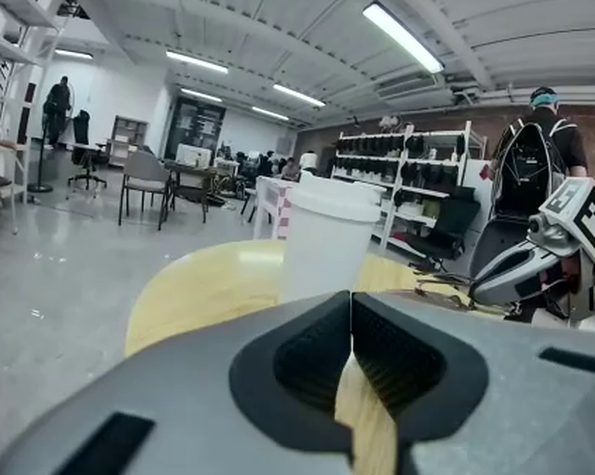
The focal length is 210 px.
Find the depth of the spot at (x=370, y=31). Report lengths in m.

The spot at (x=370, y=31) sits about 1.773 metres away.

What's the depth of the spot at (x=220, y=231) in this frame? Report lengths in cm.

Somewhere near 265.8 centimetres.

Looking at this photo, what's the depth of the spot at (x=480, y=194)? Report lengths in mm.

Somewhere near 1821 millimetres.

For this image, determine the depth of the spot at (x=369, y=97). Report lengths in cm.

363.7 centimetres from the camera.

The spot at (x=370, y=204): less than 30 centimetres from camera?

Yep

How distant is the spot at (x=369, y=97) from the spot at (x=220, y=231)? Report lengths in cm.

Estimated: 385.7 centimetres.

